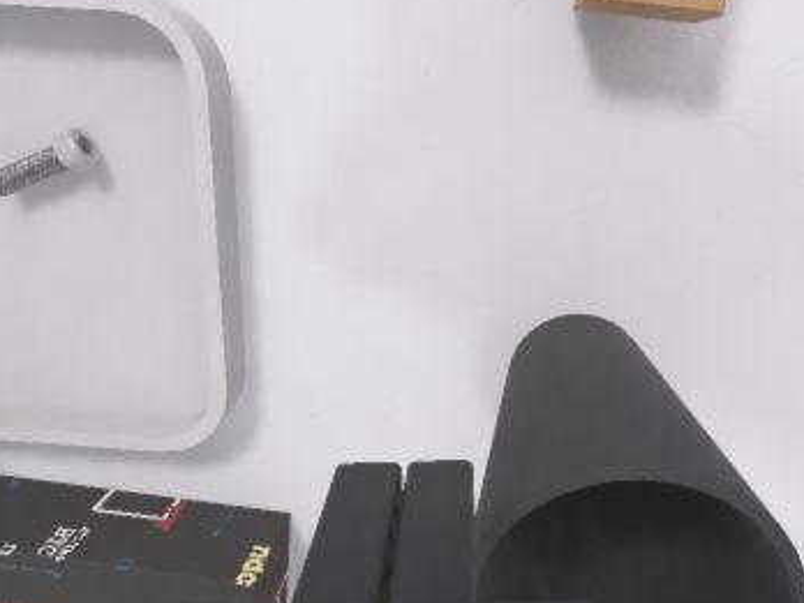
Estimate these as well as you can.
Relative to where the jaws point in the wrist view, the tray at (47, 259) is 0.5 cm up.
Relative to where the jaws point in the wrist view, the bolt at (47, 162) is 3.8 cm up.
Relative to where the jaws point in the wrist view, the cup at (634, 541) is 6.0 cm down.
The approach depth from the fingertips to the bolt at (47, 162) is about 12.4 cm.
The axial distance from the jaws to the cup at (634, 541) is 7.2 cm.
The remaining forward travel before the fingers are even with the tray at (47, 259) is 13.6 cm.
